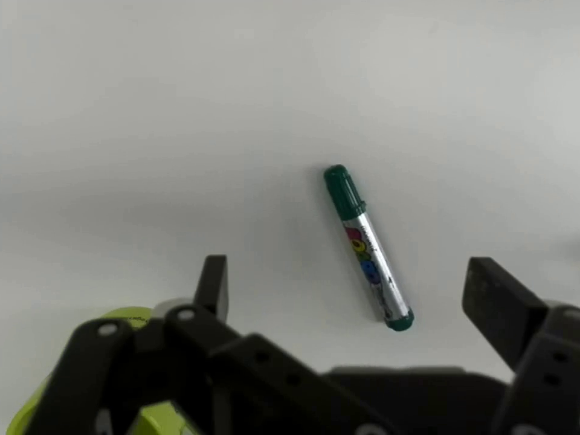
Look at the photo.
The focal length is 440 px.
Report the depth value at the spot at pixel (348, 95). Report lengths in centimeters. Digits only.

27.5

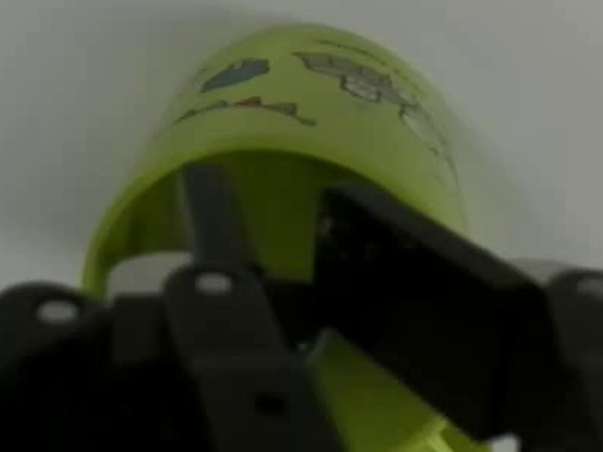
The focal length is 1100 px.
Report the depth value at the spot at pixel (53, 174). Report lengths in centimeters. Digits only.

33.7

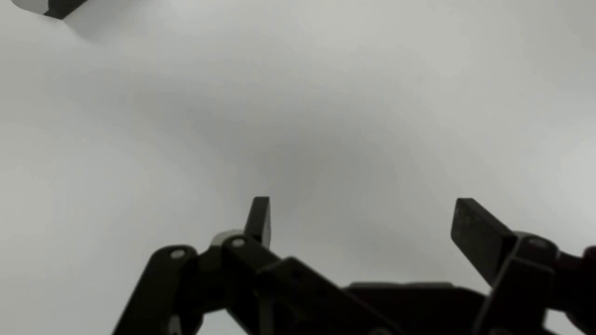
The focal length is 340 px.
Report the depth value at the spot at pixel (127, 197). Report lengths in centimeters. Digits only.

33.5

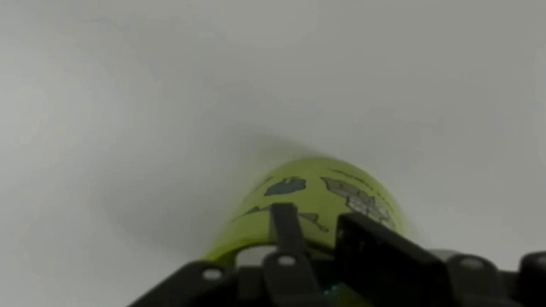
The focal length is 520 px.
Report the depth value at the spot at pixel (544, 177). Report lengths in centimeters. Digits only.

24.6

